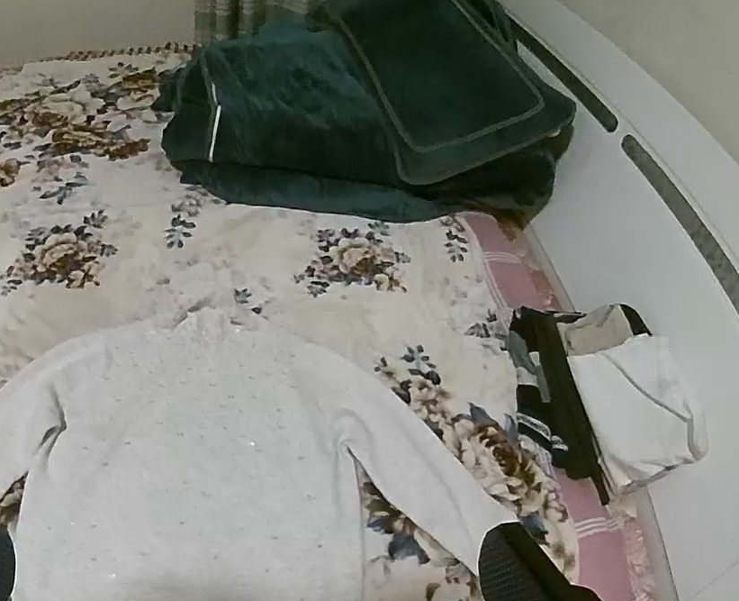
<question>Please estimate how far pixel [322, 536] lies from the white headboard at [727, 330]. Round it.</question>
<answer>72 cm</answer>
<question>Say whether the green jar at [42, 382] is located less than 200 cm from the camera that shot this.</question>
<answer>I'd need a view that shows the green jar, and this one doesn't.</answer>
<question>Depth to pixel [338, 58], please. Round it.</question>
<answer>119 cm</answer>
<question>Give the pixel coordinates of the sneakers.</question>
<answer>I don't see the sneakers anywhere in the frame.</answer>
